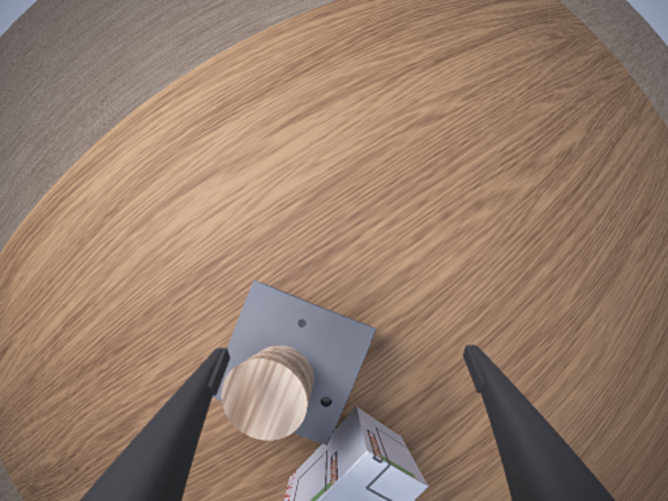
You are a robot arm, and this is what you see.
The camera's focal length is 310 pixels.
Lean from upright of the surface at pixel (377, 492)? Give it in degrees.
about 90 degrees
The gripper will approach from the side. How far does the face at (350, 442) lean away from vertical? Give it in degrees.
about 0 degrees
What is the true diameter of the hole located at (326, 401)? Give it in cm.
about 0.7 centimeters
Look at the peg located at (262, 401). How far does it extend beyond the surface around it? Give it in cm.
about 5.2 centimeters
